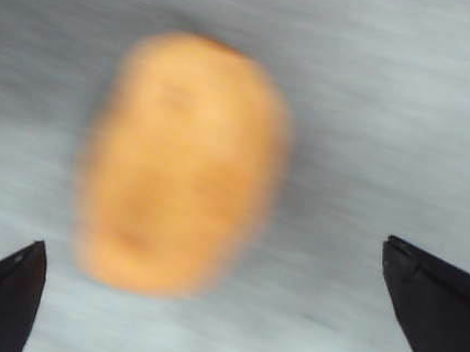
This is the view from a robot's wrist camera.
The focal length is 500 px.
Would the hand remain short of the potato at (182, 160) following a 2 centimeters forward move along its axis? (yes/no)
Answer: yes
How big a vertical shift, in the tool frame, aims the gripper at the potato at (182, 160)? Use a full sentence.
Answer: The vertical component of the potato at (182, 160)'s offset from the gripper axis, in the wrist image, is 1.3 centimeters up.
I need to line up with the potato at (182, 160). How far sideways? Use a full sentence.
Answer: To line the gripper up with the potato at (182, 160), it needs to move 1.1 centimeters left.
